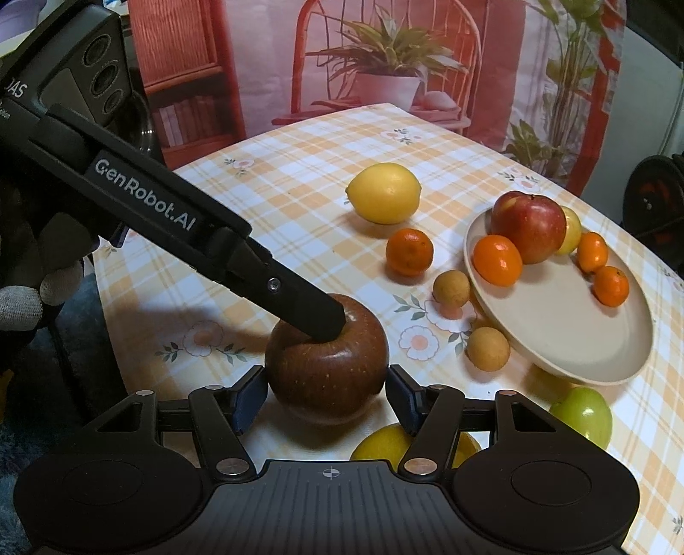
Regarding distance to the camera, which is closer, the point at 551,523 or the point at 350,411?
the point at 551,523

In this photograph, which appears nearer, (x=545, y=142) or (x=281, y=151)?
(x=281, y=151)

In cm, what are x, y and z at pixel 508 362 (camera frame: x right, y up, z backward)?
(12.2, -4.3, -18.8)

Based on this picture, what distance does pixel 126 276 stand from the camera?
0.26 meters

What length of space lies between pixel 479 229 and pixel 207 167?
34.7 cm

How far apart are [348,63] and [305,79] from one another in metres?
0.10

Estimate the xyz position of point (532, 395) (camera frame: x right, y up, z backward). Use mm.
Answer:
(134, -63, -170)

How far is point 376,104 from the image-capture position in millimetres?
599

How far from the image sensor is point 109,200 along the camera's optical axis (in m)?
0.07

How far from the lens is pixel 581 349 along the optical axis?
18.2 cm

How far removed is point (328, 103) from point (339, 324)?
647mm

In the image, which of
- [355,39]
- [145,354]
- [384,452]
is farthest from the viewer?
[355,39]

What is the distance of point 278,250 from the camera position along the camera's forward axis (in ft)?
0.88

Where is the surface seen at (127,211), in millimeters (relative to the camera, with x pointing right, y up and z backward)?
(-53, 23, -70)

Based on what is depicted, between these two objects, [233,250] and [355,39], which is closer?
[233,250]

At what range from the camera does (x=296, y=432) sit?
0.17 m

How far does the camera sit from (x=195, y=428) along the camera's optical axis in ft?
0.23

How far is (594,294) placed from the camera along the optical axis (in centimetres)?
21.4

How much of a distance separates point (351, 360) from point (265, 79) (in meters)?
0.65

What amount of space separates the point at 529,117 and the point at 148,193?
2.939 ft

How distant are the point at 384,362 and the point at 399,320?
91 millimetres

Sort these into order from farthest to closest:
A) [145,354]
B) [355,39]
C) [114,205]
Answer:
1. [355,39]
2. [145,354]
3. [114,205]

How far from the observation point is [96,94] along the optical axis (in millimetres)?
107
